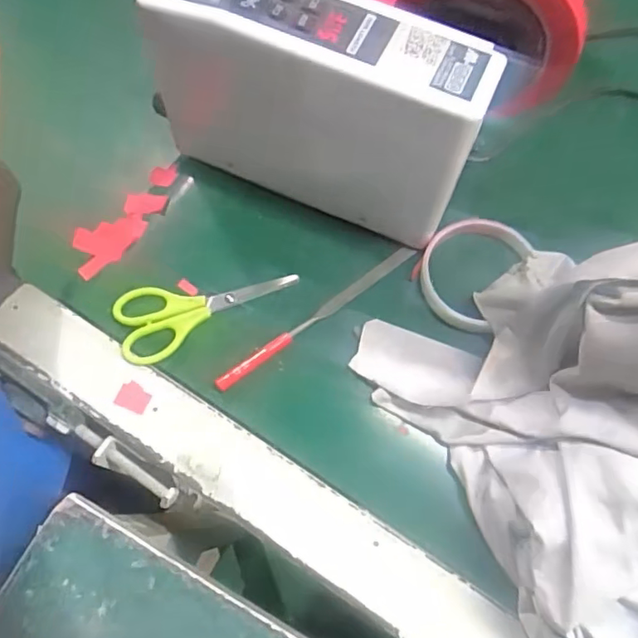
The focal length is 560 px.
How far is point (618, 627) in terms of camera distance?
27.4 cm

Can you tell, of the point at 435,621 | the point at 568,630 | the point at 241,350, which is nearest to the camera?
the point at 568,630

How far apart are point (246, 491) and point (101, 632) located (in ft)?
0.390

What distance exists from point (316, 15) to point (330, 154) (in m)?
0.085

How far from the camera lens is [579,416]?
32.0cm

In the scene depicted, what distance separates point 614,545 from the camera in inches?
11.07

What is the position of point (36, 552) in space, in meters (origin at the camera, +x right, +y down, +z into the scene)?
(-0.179, 0.148, 0.357)

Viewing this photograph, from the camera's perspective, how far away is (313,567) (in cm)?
34.3

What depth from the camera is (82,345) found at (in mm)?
393

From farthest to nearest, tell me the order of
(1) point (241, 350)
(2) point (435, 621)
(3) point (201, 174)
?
(3) point (201, 174) > (1) point (241, 350) > (2) point (435, 621)

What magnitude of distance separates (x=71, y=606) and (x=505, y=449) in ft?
0.932

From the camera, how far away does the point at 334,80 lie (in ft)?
1.008

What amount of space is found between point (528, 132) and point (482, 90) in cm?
16.6

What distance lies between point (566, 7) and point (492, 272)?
17.2cm

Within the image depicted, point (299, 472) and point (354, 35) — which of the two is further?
point (299, 472)

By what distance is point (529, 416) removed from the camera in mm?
341

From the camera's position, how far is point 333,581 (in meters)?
0.340

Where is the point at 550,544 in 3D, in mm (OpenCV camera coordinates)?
(119, 116, 291)

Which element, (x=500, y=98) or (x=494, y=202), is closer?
(x=500, y=98)

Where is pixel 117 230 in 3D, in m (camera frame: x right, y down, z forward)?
(-0.155, -0.068, 0.435)

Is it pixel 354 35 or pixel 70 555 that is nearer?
pixel 354 35

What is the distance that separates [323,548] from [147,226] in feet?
0.864

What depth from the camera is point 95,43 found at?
383mm
